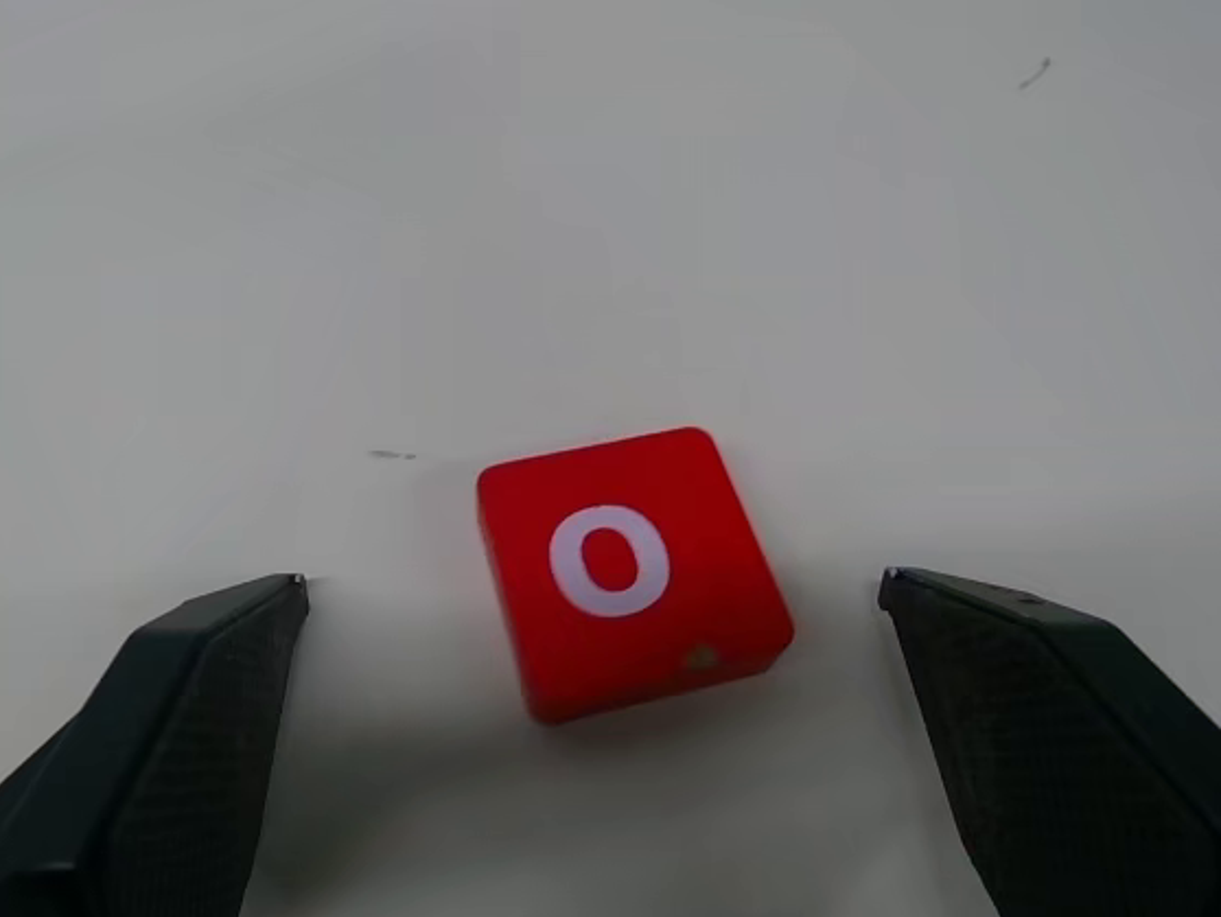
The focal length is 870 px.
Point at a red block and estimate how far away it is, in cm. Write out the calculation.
Position in the image: (635, 581)
Endpoints: (502, 600), (755, 536)
Span in pixels = √((755 - 502)² + (600 - 536)²) = 261 px
True span ≈ 3.2 cm
Depth = focal length · true span / span in pixels = 870 · 3.2 / 261 = 10.7 cm
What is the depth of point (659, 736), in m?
0.105
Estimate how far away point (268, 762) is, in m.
0.085
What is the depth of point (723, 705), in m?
0.107
